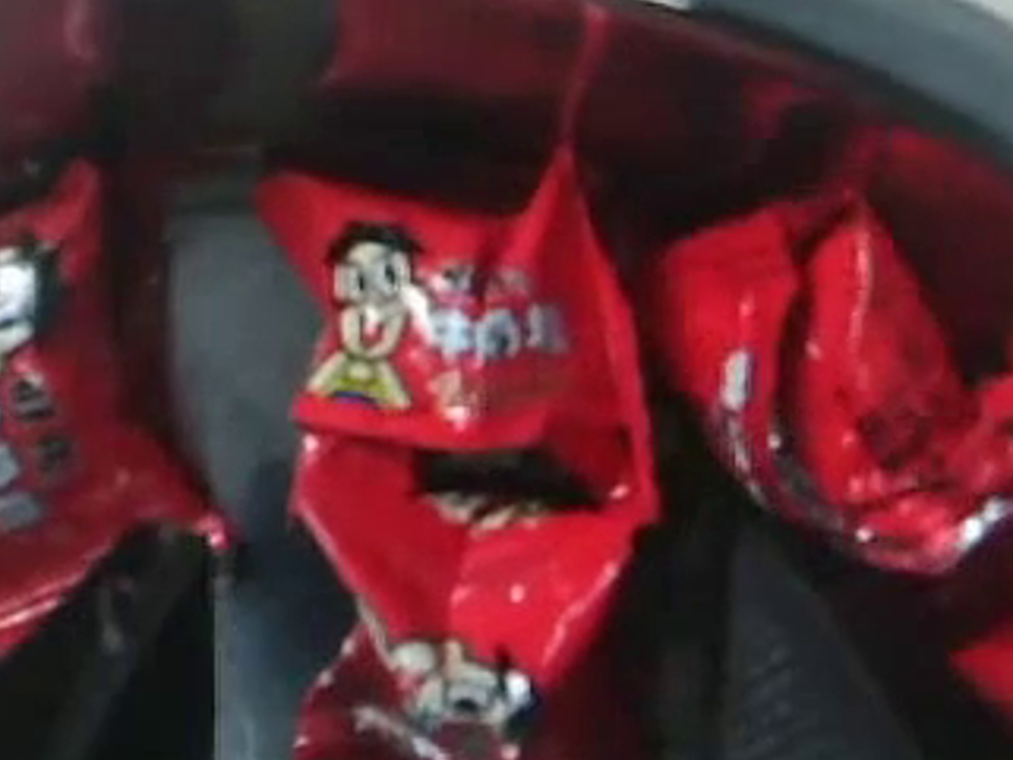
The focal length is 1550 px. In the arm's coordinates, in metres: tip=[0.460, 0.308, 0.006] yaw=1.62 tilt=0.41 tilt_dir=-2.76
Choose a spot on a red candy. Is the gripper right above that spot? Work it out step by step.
Red candy: at (484, 622)
Going straight down, the gripper lands at: (479, 637)
Offset right in the picture: about 0.001 m
Offset up in the picture: about 0.002 m
Picture right, in the arm's axes = (cos(yaw), sin(yaw)) = (cos(1.62), sin(1.62)) = (-0.049, 0.999)
Picture up, in the arm's axes = (-sin(yaw), cos(yaw)) = (-0.999, -0.049)
Move = offset right * picture right + offset up * picture up = 0.001 * (-0.049, 0.999) + 0.002 * (-0.999, -0.049) = (-0.002, 0.001) m
Goal = tip + move = (0.460, 0.308) + (-0.002, 0.001) = (0.458, 0.309) m
Distance to move = sqrt((-0.002)^2 + 0.001^2) = 0.002 m
Lined up (within 0.02 m)? 0.002 < 0.02, so yes
